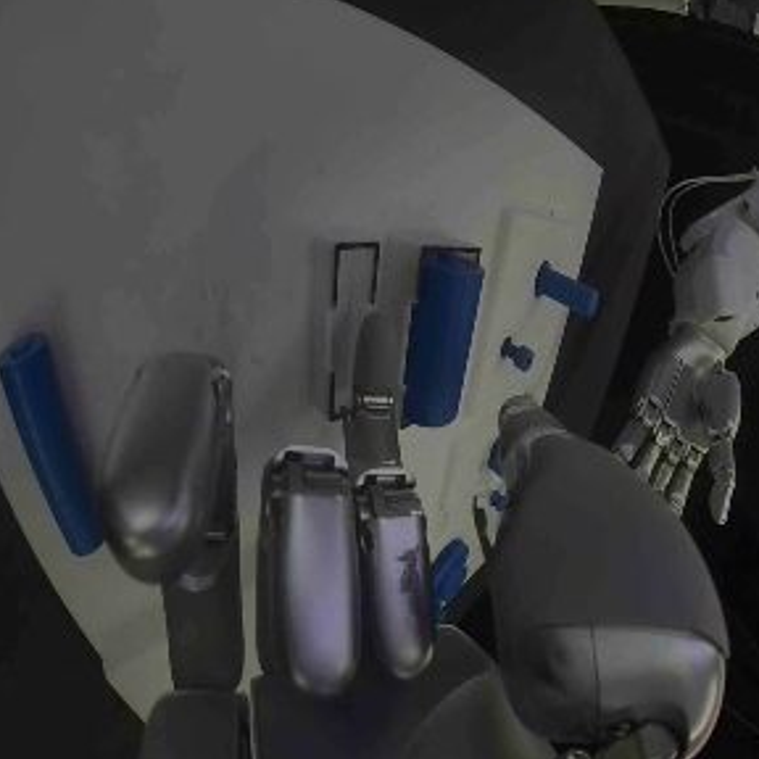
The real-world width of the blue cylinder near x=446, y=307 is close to 3 cm.
